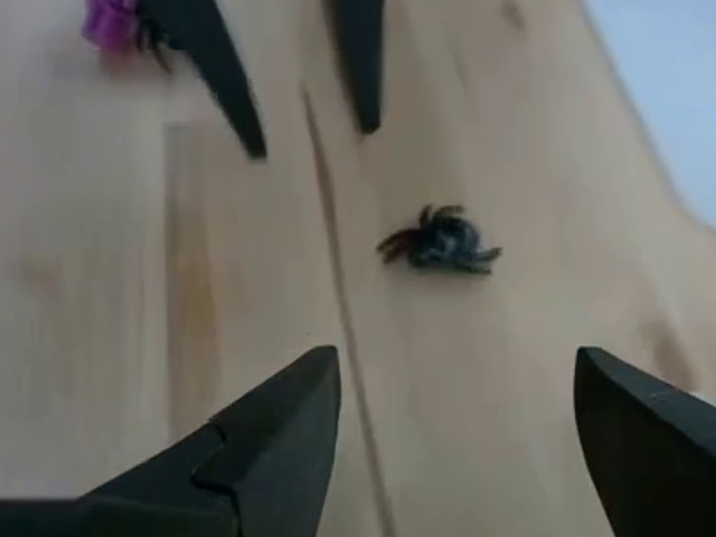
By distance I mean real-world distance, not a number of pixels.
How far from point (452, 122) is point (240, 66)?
92mm

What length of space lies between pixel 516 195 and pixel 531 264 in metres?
0.025

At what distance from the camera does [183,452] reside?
0.067 metres

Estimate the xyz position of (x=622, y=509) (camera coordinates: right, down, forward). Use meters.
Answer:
(0.041, 0.037, 0.085)

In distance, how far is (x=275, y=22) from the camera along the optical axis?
8.37 inches

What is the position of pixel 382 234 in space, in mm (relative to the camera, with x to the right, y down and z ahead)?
(7, -10, 166)

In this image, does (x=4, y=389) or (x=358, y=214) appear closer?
(x=4, y=389)

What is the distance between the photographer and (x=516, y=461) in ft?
0.435

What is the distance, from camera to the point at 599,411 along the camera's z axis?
0.301 ft

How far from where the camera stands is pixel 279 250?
162 mm

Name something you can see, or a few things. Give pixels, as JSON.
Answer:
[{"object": "spider", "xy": [149, 34]}]

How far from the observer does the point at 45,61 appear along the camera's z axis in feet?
0.650

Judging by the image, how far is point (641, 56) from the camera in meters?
0.210

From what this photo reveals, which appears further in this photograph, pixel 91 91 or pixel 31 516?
pixel 91 91

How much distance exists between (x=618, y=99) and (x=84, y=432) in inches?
7.53

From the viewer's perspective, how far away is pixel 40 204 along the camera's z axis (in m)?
0.169

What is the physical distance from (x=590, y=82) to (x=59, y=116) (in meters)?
0.174

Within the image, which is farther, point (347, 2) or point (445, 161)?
point (445, 161)
